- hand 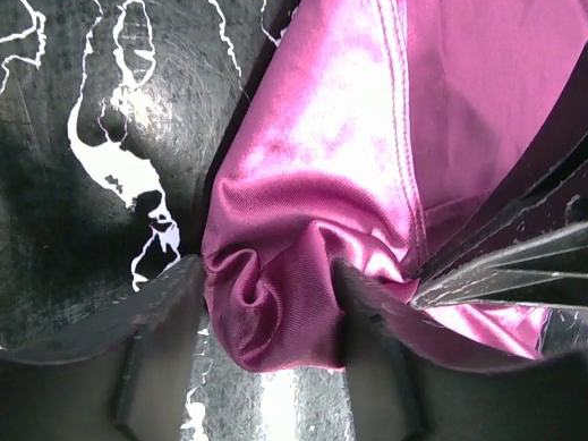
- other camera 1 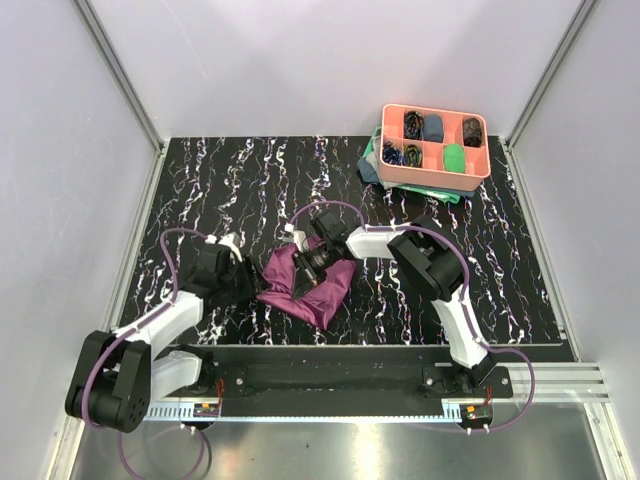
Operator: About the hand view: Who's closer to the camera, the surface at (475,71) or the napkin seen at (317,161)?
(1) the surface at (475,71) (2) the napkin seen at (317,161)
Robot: (2) the napkin seen at (317,161)
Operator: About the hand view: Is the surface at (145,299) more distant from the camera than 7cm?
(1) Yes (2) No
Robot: (1) Yes
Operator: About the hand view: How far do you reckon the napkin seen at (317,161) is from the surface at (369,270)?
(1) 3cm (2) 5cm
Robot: (2) 5cm
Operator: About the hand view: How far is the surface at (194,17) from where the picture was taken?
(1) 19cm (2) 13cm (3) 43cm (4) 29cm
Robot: (2) 13cm
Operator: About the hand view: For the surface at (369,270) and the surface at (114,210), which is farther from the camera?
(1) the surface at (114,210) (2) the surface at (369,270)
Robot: (2) the surface at (369,270)
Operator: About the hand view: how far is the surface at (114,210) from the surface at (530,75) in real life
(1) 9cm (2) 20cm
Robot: (2) 20cm
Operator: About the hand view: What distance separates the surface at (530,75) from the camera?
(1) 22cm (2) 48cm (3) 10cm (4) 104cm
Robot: (1) 22cm
